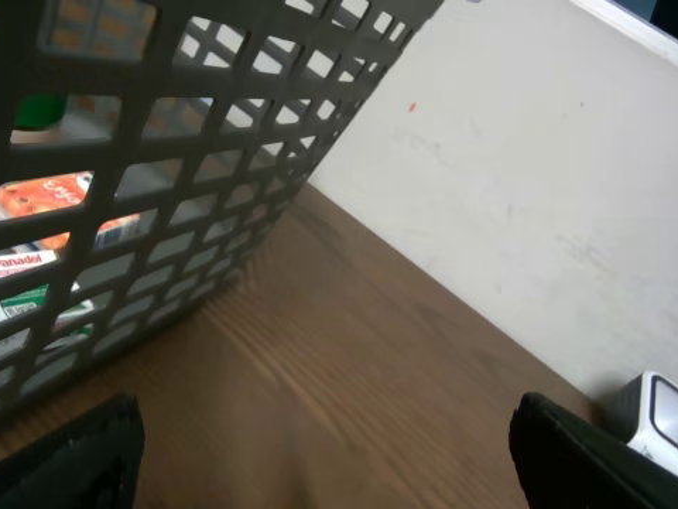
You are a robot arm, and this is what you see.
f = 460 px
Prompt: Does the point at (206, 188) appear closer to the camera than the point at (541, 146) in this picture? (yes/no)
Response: Yes

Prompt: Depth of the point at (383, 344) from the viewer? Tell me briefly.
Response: Its depth is about 44.3 cm.

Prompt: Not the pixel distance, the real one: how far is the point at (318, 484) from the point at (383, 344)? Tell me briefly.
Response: It's about 17.7 cm.

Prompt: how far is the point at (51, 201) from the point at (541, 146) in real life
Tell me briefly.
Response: Close to 50.2 cm.

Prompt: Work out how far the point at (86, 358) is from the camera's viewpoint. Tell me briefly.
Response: 21.9 cm from the camera.

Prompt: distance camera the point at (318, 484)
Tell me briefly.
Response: Maybe 28.4 cm.

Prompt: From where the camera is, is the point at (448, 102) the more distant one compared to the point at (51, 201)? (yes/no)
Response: Yes

